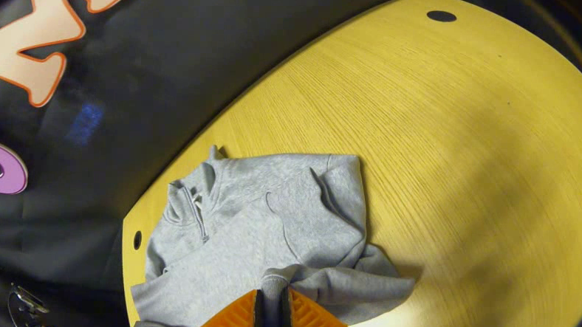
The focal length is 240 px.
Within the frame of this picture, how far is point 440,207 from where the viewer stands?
188 millimetres

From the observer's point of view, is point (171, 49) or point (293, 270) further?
point (171, 49)

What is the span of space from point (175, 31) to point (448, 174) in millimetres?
419

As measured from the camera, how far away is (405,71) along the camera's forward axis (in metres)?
0.275

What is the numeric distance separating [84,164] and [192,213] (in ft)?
0.962

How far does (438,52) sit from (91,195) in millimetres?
778

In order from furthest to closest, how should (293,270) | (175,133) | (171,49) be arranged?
(175,133), (171,49), (293,270)

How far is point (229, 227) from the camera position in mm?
275

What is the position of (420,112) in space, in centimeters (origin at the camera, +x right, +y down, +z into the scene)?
(15.0, -7.2, 24.1)

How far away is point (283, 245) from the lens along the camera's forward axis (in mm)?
222

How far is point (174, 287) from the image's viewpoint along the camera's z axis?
0.295m

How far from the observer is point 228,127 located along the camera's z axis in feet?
1.428

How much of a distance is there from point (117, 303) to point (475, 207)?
3.968 ft

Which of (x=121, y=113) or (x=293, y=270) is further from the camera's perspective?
(x=121, y=113)

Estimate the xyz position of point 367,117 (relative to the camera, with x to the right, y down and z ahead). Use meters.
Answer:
(0.094, -0.066, 0.278)

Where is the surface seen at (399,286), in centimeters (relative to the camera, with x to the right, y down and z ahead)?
(8.9, 10.5, 14.8)

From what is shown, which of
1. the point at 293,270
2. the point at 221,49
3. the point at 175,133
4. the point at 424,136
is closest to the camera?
the point at 293,270

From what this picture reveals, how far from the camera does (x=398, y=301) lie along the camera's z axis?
0.154m

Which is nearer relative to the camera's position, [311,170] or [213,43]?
[311,170]

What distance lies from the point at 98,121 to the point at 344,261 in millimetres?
467

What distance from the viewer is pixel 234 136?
41.3 centimetres

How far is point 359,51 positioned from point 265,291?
1.282 ft

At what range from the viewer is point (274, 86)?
1.354 feet
